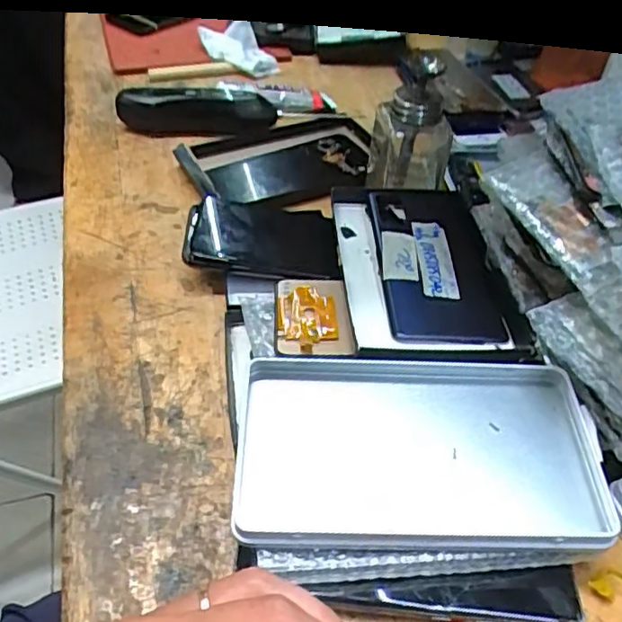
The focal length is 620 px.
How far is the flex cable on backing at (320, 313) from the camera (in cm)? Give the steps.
Endpoints: (275, 318), (350, 319)
True span ≈ 4.7 cm
Span in the image = sqrt((350 - 275)^2 + (319 - 318)^2) = 75 px
Depth = focal length * true span / span in the image = 620 * 4.7 / 75 = 38.9 cm
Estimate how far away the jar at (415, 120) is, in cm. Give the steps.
Endpoints: (422, 51), (406, 189)
True span ≈ 10.7 cm
Span in the image = sqrt((422 - 406)^2 + (189 - 51)^2) = 139 px
Depth = focal length * true span / span in the image = 620 * 10.7 / 139 = 47.7 cm
